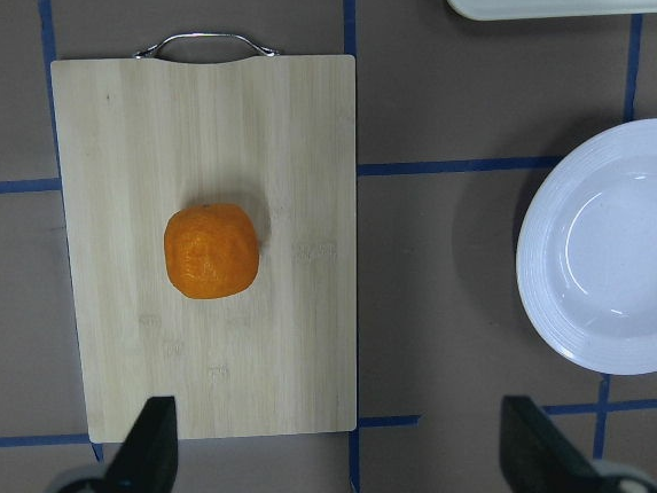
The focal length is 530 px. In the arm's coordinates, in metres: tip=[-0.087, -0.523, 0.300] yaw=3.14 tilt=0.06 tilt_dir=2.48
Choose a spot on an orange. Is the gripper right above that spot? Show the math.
Orange: at (212, 251)
Where the gripper would land: (293, 236)
Offset right in the image: about -0.060 m
Offset up in the image: about 0.003 m
Image right, in the arm's axes = (cos(yaw), sin(yaw)) = (cos(3.14), sin(3.14)) = (-1.000, 0.002)
Image up, in the arm's axes = (-sin(yaw), cos(yaw)) = (-0.002, -1.000)
Move = offset right * image right + offset up * image up = -0.060 * (-1.000, 0.002) + 0.003 * (-0.002, -1.000) = (0.060, -0.003) m
Target = tip + move = (-0.087, -0.523) + (0.060, -0.003) = (-0.027, -0.526) m
Distance to move = sqrt(0.060^2 + (-0.003)^2) = 0.060 m
Lined up (within 0.02 m)? 0.060 >= 0.02, so no
